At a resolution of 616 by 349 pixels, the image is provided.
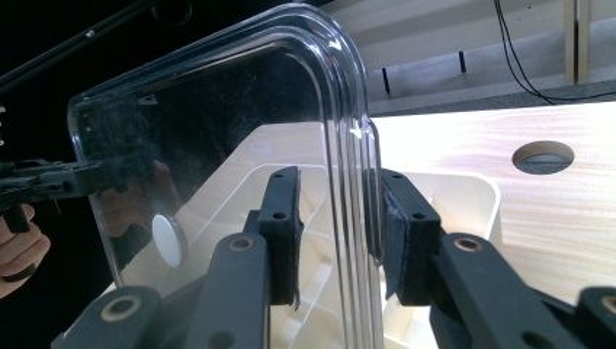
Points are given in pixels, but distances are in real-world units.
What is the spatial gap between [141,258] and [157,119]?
131 millimetres

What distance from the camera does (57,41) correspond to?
1066mm

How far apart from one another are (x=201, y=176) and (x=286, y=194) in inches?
5.65

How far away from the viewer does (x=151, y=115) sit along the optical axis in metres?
0.22

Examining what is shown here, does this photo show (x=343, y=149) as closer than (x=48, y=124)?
Yes

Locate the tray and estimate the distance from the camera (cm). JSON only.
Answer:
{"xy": [465, 197], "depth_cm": 25.7}

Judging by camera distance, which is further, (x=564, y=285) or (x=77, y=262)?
(x=77, y=262)

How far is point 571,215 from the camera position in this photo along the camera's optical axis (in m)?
0.26

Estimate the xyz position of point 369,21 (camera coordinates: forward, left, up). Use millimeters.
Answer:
(1493, -295, 726)

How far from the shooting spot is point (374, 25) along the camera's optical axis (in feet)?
4.92

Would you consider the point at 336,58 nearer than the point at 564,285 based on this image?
Yes

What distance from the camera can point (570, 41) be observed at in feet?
3.78

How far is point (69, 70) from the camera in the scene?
3.597 ft

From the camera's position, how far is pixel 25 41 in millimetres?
1010

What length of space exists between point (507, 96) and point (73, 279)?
190.7 centimetres

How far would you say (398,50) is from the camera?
60.14 inches

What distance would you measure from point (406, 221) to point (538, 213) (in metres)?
0.27

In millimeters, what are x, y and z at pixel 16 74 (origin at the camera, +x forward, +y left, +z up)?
(995, 921, 314)
